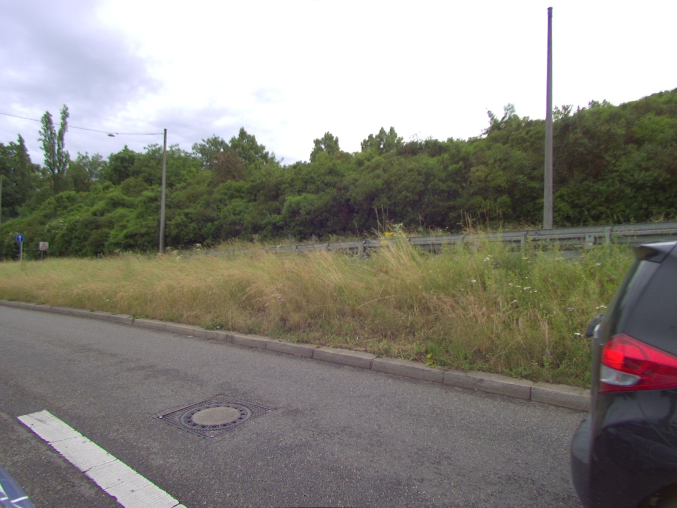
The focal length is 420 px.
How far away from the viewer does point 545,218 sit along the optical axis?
22.1 metres

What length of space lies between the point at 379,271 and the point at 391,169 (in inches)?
982

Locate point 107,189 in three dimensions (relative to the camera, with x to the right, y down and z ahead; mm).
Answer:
(-34405, -9411, 61331)

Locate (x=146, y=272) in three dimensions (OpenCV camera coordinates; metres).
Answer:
(-5.52, 0.52, 11.90)

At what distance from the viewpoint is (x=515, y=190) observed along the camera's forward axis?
21713 mm

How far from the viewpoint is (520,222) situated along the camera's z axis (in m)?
22.5

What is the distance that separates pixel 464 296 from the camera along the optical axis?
6.45 metres

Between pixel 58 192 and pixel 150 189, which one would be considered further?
pixel 58 192

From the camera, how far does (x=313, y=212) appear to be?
1181 inches

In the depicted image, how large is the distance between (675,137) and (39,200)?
7753 cm

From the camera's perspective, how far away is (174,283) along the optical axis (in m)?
10.3

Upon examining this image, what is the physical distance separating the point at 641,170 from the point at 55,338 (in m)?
23.2

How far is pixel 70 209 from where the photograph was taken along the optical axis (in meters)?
51.3

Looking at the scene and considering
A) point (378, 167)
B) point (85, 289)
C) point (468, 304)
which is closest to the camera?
point (468, 304)

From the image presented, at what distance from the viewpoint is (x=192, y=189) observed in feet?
150

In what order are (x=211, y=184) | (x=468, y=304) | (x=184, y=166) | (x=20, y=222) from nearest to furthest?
(x=468, y=304)
(x=211, y=184)
(x=184, y=166)
(x=20, y=222)

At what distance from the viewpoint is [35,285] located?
13.6 m

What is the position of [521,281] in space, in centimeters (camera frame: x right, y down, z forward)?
(258, 37, 611)

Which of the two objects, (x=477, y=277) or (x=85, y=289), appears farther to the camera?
(x=85, y=289)

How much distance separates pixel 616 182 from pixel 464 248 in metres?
15.5

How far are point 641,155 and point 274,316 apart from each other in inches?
785

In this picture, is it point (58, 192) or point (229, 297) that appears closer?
point (229, 297)

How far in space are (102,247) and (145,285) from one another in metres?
36.2
